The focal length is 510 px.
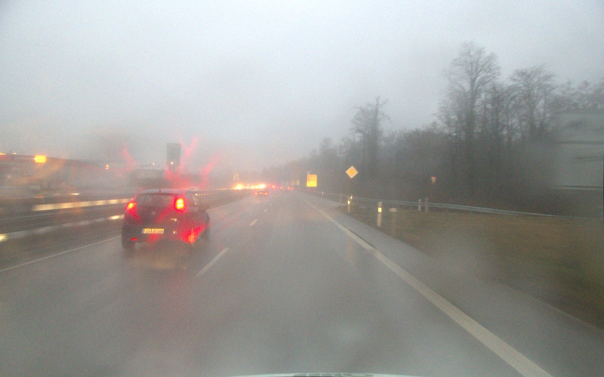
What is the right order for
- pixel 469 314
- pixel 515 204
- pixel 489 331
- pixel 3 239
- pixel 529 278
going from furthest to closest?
1. pixel 3 239
2. pixel 515 204
3. pixel 529 278
4. pixel 469 314
5. pixel 489 331

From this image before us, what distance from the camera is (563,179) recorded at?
992cm

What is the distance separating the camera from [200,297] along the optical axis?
23.1 ft

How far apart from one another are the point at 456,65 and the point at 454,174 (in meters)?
2.18

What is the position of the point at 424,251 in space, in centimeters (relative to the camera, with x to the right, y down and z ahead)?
(300, 161, 1296)

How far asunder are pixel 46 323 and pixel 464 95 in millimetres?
8562

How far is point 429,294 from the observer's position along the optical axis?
24.7ft

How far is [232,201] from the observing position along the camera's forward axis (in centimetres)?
6738

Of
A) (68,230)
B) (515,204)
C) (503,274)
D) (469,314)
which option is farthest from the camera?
(68,230)

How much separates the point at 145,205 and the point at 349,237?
2359cm

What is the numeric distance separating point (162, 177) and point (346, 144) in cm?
2342

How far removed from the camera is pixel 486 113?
10386 mm

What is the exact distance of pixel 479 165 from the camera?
1058 cm

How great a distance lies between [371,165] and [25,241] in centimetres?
2305

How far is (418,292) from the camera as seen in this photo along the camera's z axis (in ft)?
25.3

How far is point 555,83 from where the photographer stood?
9.95 metres

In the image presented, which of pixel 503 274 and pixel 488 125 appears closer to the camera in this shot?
pixel 503 274

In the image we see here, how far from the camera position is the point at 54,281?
8.11m

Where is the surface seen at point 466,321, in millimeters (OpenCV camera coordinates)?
(1886, 1534, 5983)

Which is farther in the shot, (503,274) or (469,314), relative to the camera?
(503,274)

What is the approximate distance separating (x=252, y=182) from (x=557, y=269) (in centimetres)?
5918

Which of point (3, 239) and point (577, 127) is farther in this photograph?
point (3, 239)

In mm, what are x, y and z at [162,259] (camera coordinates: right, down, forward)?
(-2982, 1458, 10453)
